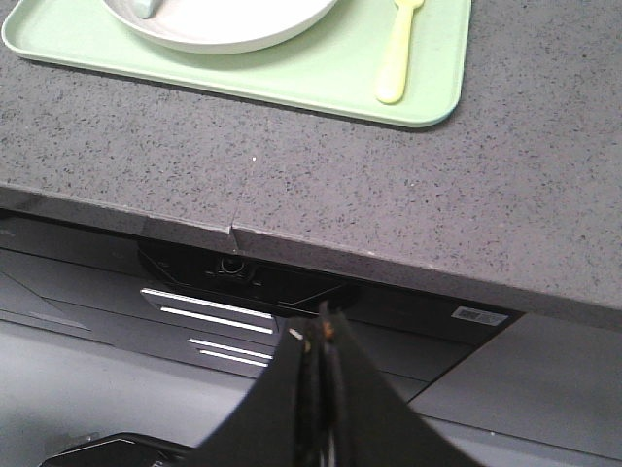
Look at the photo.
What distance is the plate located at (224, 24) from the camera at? about 41.3 cm
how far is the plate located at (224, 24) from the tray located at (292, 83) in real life about 8.8 cm
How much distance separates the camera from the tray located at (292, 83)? about 38.3 cm
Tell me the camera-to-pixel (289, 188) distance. about 34.0 cm
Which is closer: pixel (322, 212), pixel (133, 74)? pixel (322, 212)
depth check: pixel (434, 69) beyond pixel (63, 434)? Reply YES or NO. NO
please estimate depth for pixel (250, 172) about 34.6 cm
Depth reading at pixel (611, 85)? about 38.0 cm
